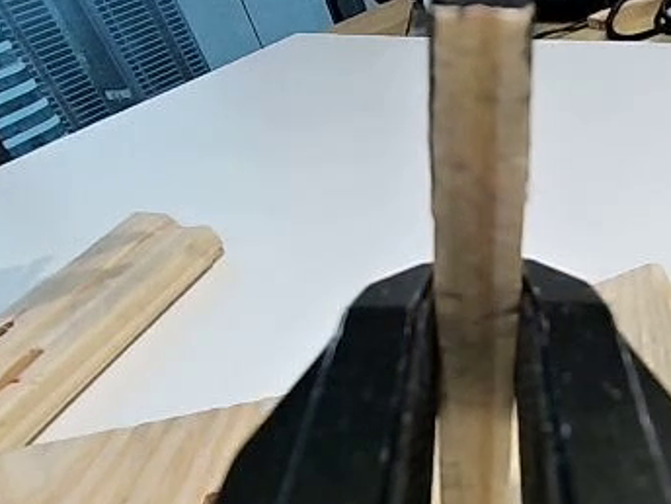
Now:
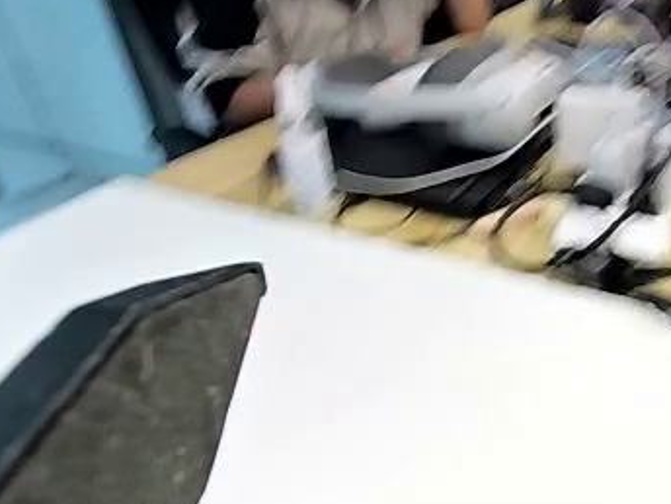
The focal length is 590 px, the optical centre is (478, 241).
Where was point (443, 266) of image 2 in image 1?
[554, 37]
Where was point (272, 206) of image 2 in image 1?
[414, 26]
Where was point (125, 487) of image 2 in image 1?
on the gripper
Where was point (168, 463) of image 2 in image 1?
on the gripper
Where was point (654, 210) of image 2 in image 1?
out of view
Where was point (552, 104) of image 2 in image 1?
out of view
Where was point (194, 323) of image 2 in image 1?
on the gripper
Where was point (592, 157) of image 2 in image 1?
out of view
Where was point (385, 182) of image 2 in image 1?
out of view
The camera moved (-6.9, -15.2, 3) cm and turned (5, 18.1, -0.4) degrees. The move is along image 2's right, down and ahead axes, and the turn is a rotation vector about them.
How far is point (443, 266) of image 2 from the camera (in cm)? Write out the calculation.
Match in image 1: (554, 37)
Lens distortion: small
Without the rotation = (554, 37) rotated by (-5, -18.1, 0.4) degrees = (367, 92)
Parallax in y = 92 - 266 = -174 px
Pixels from centre = 92 - 241 = -149 px
Depth = (focal length * move down - pixels from centre * move ahead) / parallax = (590 * (-15.2) - (-149) * 3) / (-174) = (-8968 - (-447)) / (-174) = -8521 / (-174) = 49.0 cm
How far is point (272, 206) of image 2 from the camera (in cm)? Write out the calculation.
Match in image 1: (414, 26)
Lens distortion: small
Without the rotation = (414, 26) rotated by (-5, -18.1, 0.4) degrees = (218, 66)
Parallax in y = 66 - 206 = -140 px
Pixels from centre = 66 - 241 = -175 px
Depth = (focal length * move down - pixels from centre * move ahead) / parallax = (590 * (-15.2) - (-175) * 3) / (-140) = (-8968 - (-525)) / (-140) = -8443 / (-140) = 60.3 cm
